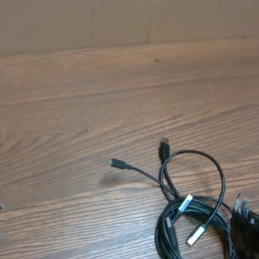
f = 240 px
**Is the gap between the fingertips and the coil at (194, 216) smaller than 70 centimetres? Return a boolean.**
true

